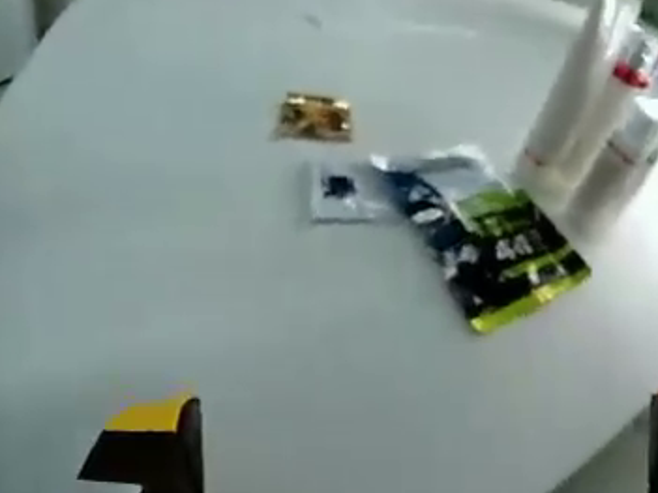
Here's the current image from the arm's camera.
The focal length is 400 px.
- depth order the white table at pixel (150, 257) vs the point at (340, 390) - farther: The white table at pixel (150, 257)
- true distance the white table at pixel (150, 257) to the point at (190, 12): 46.5 centimetres
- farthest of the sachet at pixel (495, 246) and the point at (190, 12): The point at (190, 12)
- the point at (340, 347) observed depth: 20.5 centimetres
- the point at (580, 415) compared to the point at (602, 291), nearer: The point at (580, 415)
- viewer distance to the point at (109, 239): 23.5 centimetres
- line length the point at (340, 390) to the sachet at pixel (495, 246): 14.5 centimetres
